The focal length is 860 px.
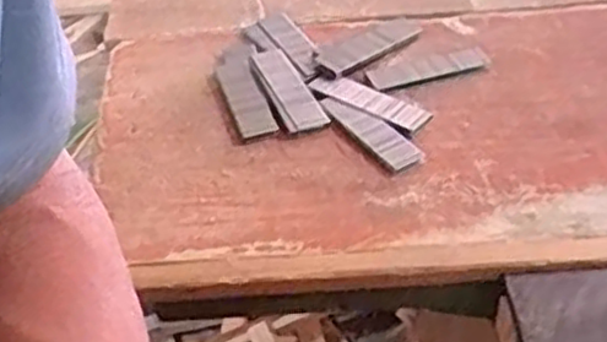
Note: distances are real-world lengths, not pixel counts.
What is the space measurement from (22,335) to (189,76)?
14.70 inches

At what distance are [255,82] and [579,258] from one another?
25.3 centimetres

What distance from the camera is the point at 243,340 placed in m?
1.261

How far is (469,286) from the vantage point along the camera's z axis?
19.31 inches

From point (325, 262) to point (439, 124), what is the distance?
0.155m

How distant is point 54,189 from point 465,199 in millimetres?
279

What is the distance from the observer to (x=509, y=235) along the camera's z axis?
0.493 m

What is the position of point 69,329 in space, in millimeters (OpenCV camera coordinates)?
(-79, 53, 287)

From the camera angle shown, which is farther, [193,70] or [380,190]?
[193,70]

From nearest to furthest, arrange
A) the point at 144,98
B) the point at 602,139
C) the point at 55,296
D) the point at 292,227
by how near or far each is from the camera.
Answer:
the point at 55,296 < the point at 292,227 < the point at 602,139 < the point at 144,98

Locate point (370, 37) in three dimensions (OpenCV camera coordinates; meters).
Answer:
(0.051, -0.102, 0.658)

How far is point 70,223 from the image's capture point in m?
0.311

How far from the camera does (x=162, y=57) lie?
0.658 m

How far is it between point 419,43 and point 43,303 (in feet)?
1.376

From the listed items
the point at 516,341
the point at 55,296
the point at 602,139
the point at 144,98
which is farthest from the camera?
the point at 144,98

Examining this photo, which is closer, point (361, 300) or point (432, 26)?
point (361, 300)

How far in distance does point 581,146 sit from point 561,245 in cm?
9.6

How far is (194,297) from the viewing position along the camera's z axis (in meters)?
0.483

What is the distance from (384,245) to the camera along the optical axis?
489 mm

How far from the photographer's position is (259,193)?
53.6 centimetres

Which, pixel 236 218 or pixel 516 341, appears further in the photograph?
pixel 236 218

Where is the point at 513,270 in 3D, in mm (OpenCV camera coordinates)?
(115, 54, 478)

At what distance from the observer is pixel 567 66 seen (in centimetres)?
61.7
